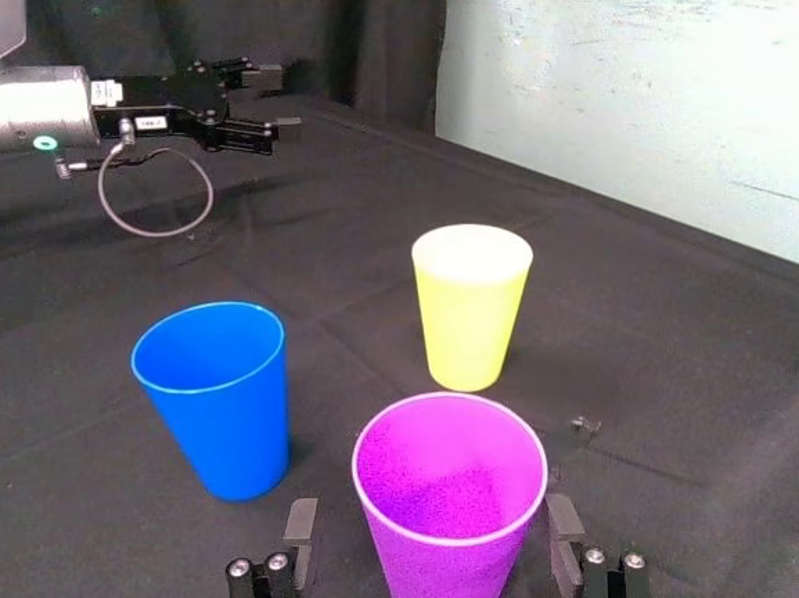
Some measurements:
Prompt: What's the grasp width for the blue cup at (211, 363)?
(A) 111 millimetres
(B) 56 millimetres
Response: B

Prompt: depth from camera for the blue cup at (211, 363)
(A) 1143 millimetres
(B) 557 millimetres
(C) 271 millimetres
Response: C

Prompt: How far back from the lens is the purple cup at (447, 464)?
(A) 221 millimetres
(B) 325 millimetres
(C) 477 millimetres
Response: A

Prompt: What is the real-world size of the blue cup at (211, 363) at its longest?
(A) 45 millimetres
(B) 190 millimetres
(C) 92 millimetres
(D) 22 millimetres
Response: C

